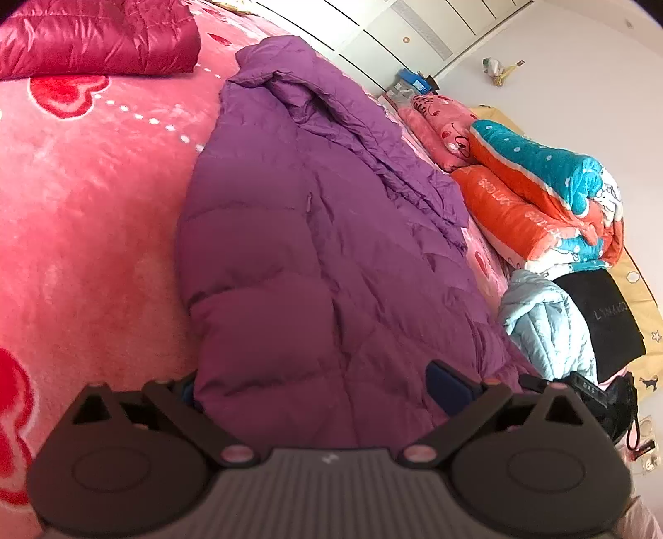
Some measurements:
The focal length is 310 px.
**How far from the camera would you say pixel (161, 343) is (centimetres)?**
The depth is 13.0 cm.

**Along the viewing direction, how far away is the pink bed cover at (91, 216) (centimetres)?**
Roughly 12.9 cm.

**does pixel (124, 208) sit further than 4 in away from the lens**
Yep

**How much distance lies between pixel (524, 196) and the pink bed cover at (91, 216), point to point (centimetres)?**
Approximately 105.6 cm.

